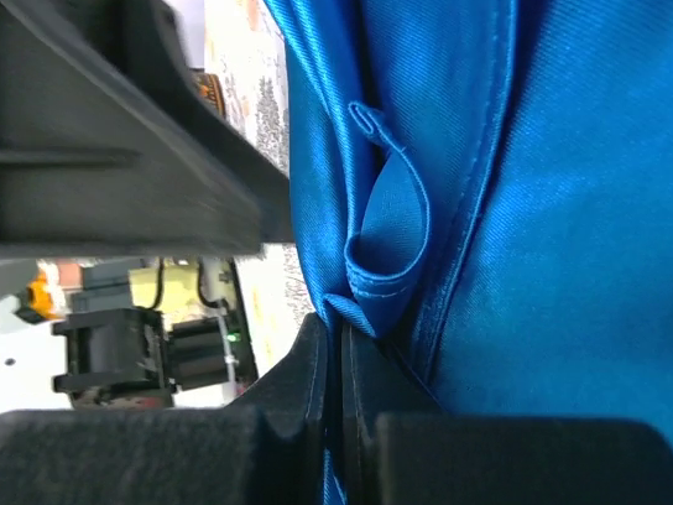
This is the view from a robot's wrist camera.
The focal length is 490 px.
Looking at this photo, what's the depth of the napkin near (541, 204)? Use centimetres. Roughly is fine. 9
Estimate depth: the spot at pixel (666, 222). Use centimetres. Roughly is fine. 7
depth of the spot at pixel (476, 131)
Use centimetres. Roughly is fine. 10
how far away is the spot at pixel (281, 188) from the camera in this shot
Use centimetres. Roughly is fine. 18
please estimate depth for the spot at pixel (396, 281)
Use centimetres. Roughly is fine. 11
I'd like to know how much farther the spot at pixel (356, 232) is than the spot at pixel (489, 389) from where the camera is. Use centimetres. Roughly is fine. 2
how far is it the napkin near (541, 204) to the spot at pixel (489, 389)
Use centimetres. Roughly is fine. 4
